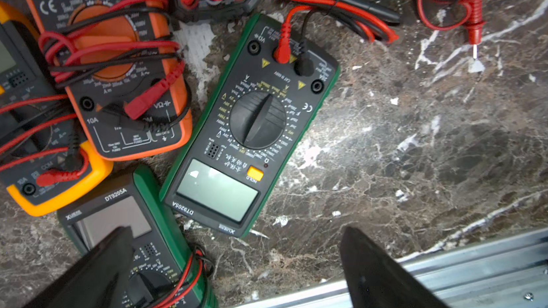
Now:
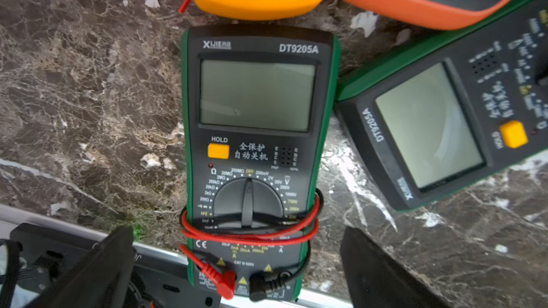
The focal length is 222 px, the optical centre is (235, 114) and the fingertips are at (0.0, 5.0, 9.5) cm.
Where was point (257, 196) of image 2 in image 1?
[152, 279]
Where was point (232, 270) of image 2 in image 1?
out of view
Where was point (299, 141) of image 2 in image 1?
[150, 237]
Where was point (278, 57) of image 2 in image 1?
[108, 203]
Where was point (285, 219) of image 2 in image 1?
[174, 283]
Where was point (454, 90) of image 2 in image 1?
[212, 167]
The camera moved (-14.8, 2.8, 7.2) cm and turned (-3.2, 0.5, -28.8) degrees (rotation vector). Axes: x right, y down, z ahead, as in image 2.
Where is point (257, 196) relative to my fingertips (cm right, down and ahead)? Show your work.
Same point in image 1: (152, 279)
Lens distortion: small
Corrected for the turn = (152, 279) rotated by (3.2, -0.5, 28.8) degrees = (88, 204)
Parallax in x = 88 - 257 = -169 px
Pixels from centre = 88 - 235 = -147 px
Depth = (focal length * move right - pixels from centre * move ahead) / parallax = (222 * (-14.8) - (-147) * 7.2) / (-169) = (-3285.6 - (-1058.4)) / (-169) = -2227.2 / (-169) = 13.2 cm
Right of the camera ≈ 1.3 cm
Down from the camera ≈ 4.6 cm
From the fingertips = (right, down, depth) - fingertips = (1.3, 4.6, 13.2) - (0.0, 5.0, 9.5) = (1.3, -0.4, 3.7) cm
Between the fingers? no
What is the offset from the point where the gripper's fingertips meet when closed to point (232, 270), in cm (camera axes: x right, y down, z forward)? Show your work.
Same point in image 1: out of view, so can't triangulate
Estimated depth ≈ 14.9 cm
Right of the camera ≈ -0.2 cm
Down from the camera ≈ 9.8 cm
From the fingertips = (right, down, depth) - fingertips = (-0.2, 9.8, 14.9) - (0.0, 5.0, 9.5) = (-0.2, 4.8, 5.4) cm
Between the fingers? no
